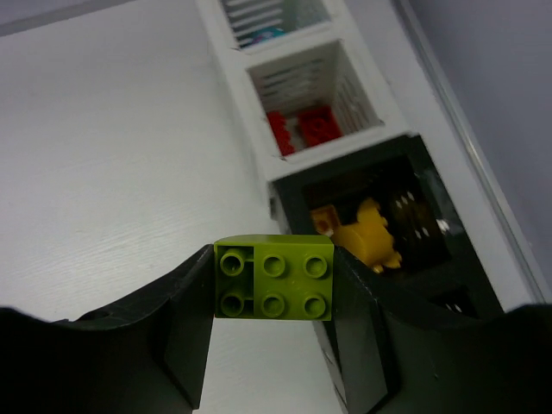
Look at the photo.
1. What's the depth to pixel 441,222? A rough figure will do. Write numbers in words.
Twenty-one centimetres.
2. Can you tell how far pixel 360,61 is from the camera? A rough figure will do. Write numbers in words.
Twenty-four centimetres.
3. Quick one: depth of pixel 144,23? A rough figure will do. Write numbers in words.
Forty-one centimetres.
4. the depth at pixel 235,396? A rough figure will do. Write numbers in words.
Thirty-one centimetres.
